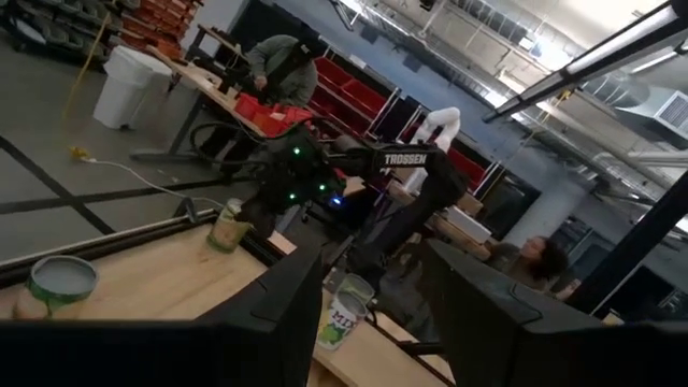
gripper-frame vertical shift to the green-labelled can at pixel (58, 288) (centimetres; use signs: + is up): -17.7
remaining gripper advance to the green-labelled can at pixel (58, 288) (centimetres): 23.5
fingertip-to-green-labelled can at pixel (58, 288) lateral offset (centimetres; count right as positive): -33.8
